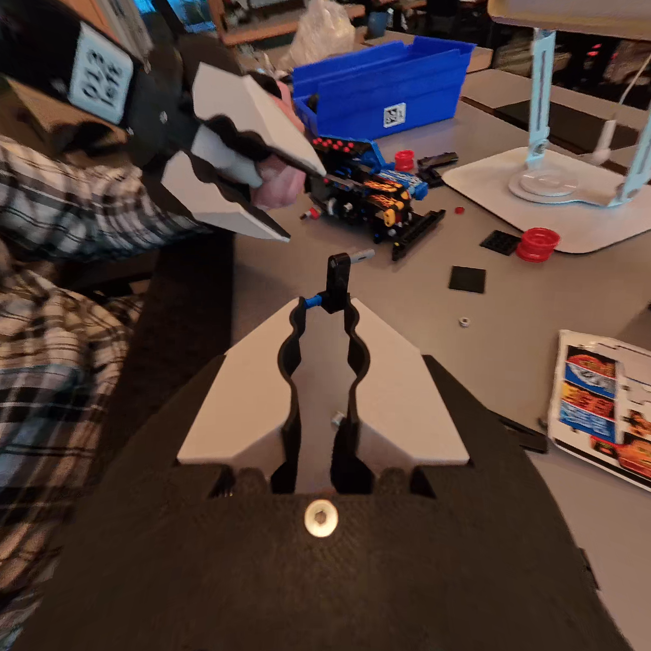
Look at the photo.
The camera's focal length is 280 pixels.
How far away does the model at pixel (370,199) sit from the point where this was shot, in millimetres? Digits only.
297
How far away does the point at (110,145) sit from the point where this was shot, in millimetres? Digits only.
589
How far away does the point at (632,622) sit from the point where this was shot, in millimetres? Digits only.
130
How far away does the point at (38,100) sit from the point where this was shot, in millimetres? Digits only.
553
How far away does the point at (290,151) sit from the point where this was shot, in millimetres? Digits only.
126
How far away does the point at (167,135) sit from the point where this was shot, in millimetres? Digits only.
170
